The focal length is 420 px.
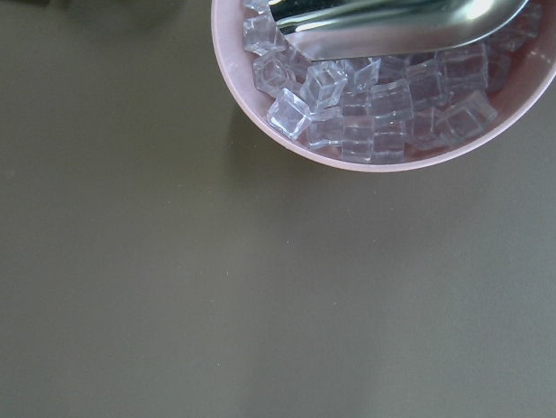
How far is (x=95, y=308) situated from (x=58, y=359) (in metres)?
0.055

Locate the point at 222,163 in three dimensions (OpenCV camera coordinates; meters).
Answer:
(-0.047, -0.038, 0.347)

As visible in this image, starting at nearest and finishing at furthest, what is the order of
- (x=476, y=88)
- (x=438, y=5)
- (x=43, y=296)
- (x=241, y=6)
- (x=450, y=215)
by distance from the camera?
(x=438, y=5)
(x=476, y=88)
(x=241, y=6)
(x=450, y=215)
(x=43, y=296)

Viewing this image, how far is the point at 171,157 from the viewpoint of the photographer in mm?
357

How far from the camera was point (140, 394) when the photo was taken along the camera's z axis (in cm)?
33.8

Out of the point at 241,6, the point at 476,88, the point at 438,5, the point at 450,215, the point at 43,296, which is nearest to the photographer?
the point at 438,5

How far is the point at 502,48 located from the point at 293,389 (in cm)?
27.7

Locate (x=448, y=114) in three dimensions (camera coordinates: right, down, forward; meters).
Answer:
(0.105, -0.058, 0.256)

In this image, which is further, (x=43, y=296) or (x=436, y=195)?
(x=43, y=296)

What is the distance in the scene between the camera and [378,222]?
12.46 inches

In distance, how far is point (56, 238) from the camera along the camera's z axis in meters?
0.370

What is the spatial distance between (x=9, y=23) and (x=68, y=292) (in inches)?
10.68

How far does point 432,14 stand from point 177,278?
0.262 metres

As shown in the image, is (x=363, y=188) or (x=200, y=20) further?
(x=200, y=20)

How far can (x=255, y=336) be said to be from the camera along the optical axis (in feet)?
1.068

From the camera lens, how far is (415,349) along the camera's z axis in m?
0.301

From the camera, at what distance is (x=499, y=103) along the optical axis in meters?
0.256

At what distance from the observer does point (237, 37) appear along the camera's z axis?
0.284 meters

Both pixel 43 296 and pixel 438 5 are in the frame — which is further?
pixel 43 296

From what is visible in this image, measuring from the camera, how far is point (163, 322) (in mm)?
341

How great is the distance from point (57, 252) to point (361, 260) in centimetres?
26.3

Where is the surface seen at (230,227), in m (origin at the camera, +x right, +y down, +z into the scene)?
(-0.039, 0.015, 0.339)

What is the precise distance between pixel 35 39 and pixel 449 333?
447 millimetres
